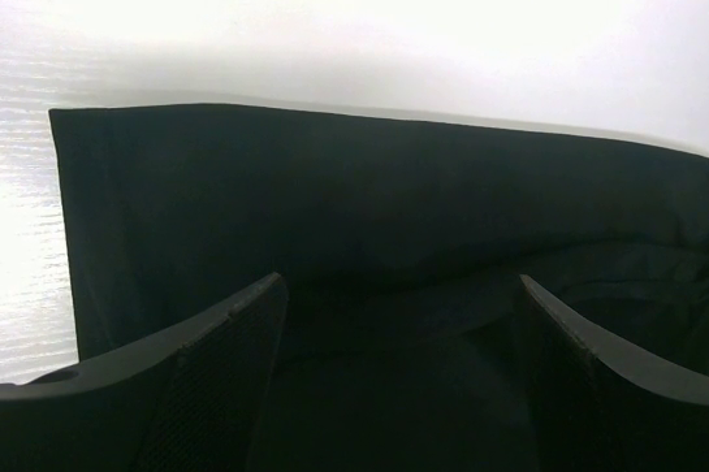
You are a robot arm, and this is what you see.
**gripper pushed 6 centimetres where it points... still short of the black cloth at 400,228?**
Yes

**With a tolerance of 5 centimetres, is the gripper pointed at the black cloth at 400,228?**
No

